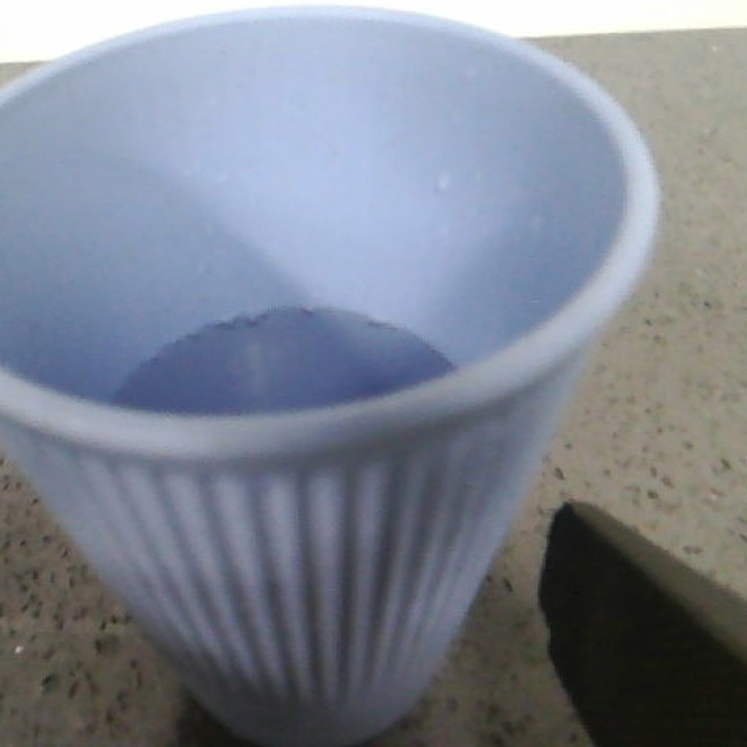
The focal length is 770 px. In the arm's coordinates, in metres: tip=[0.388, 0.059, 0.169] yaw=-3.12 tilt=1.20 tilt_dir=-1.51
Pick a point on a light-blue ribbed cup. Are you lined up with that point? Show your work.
Light-blue ribbed cup: at (265, 385)
Spot straight below the gripper: (305, 703)
Gap right in the image ~ 0.000 m
Gap up in the image ~ 0.031 m
Image right, in the arm's axes = (cos(yaw), sin(yaw)) = (cos(-3.12), sin(-3.12)) = (-1.000, -0.022)
Image up, in the arm's axes = (-sin(yaw), cos(yaw)) = (0.022, -1.000)
Move = gap right * image right + gap up * image up = 0.000 * (-1.000, -0.022) + 0.031 * (0.022, -1.000) = (0.001, -0.031) m
Target = tip + move = (0.388, 0.059) + (0.001, -0.031) = (0.389, 0.028) m
Length of the move = sqrt(0.001**2 + (-0.031)**2) = 0.031 m
Lined up (within 0.02 m)? 0.031 >= 0.02, so no
